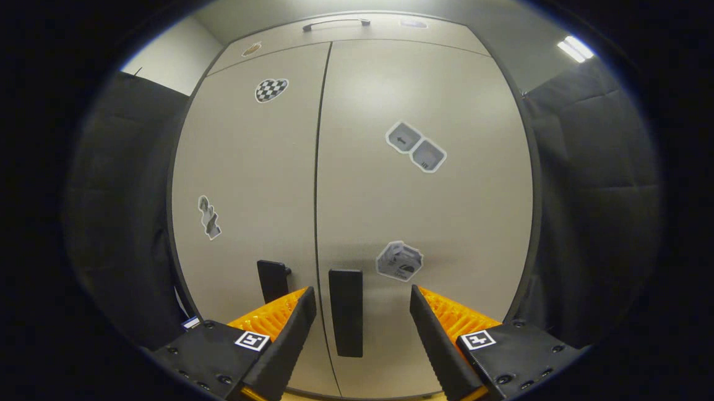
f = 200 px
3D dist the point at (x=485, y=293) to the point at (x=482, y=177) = 15.3 centimetres
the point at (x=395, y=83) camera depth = 19.4 centimetres
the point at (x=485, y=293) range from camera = 17.5 centimetres
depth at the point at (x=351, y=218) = 19.2 centimetres
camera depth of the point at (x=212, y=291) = 20.5 centimetres
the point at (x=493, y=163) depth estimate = 17.9 centimetres
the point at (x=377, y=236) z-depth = 19.0 centimetres
